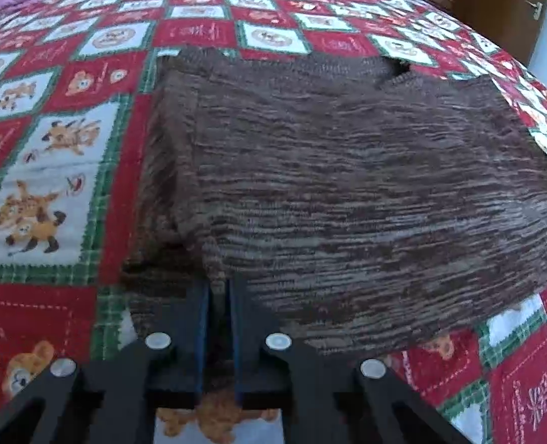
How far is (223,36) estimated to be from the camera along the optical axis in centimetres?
30.8

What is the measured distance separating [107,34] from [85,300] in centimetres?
33.9

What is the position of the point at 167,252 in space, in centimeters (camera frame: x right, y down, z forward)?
(-4.7, 1.4, 13.1)

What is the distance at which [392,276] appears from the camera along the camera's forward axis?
0.150m

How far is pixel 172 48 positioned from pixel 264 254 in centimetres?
25.6

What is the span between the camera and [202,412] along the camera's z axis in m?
0.098

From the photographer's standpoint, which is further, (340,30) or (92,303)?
(340,30)

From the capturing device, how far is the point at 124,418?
0.050 meters

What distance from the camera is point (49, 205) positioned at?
0.140m

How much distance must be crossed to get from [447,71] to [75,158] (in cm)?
46.4

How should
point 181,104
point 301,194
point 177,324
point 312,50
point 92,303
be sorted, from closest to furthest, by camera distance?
point 177,324 → point 92,303 → point 301,194 → point 181,104 → point 312,50

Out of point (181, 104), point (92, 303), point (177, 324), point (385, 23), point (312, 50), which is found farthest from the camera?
point (385, 23)

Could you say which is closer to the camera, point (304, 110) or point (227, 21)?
point (304, 110)

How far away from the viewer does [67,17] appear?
1.173 feet

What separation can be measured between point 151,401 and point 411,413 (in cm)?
6.3

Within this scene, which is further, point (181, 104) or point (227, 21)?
point (227, 21)

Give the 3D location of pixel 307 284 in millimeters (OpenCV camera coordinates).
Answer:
(16, 29, 139)

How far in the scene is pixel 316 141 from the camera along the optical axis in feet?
0.654

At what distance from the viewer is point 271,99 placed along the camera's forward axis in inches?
8.82

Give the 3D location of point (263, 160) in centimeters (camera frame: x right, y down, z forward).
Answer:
(-0.5, -3.6, 17.8)

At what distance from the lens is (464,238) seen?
16.9 cm

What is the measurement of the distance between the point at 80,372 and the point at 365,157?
0.192 m

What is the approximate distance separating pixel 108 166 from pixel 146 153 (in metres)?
0.026
